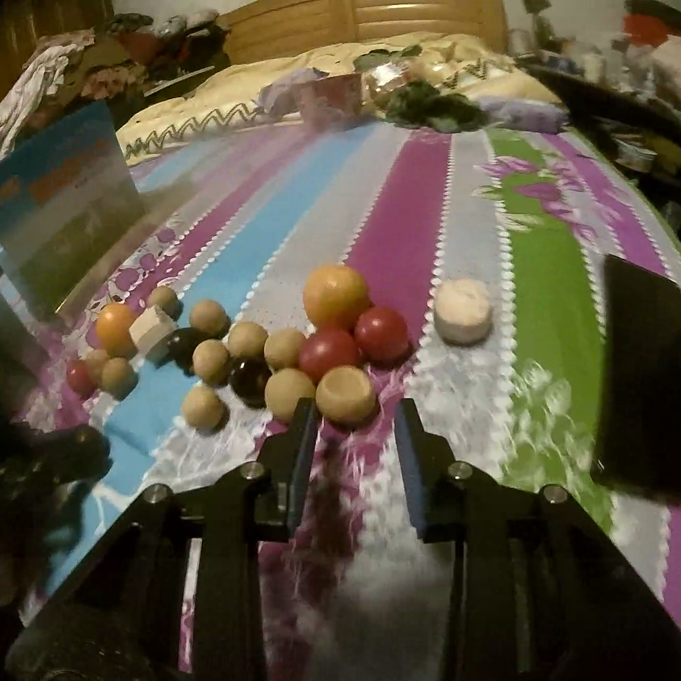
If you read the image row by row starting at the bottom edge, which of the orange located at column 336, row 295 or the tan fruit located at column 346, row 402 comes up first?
The tan fruit
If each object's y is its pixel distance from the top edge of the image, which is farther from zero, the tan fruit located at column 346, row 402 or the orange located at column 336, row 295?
The tan fruit
